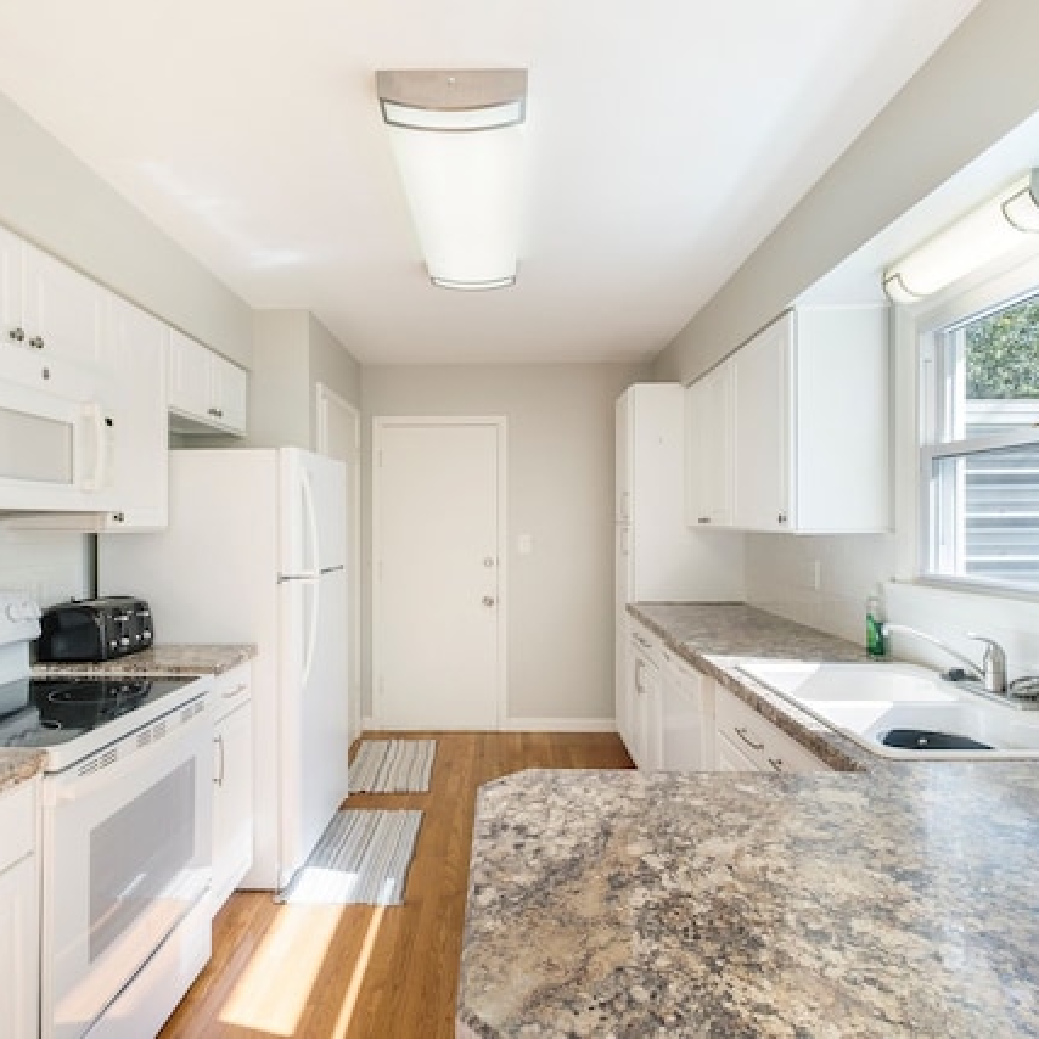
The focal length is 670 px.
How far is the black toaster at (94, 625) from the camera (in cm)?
220.7
